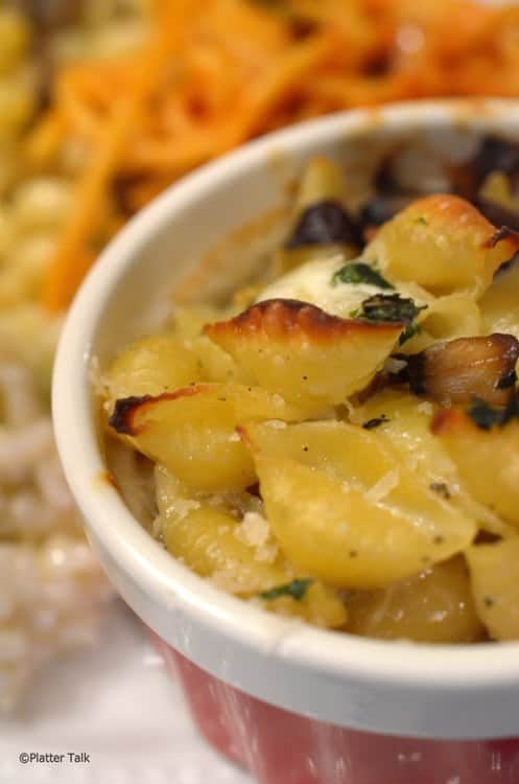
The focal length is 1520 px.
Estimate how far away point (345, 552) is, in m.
0.186
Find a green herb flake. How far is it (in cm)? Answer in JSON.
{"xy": [388, 308], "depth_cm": 20.8}
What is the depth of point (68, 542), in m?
0.268
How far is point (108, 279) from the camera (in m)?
0.241
